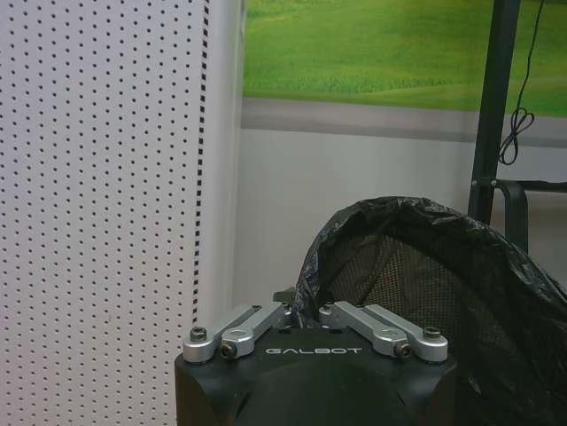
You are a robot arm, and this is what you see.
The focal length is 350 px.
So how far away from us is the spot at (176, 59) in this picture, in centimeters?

Somewhere near 44.9 centimeters.

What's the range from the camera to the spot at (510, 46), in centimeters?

Maybe 82.6 centimeters.

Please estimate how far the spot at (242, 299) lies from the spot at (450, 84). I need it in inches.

33.6 inches

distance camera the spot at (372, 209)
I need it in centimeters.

I'd estimate 26.0 centimeters.

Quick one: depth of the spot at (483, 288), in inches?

I'd estimate 11.2 inches.

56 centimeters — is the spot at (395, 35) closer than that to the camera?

no

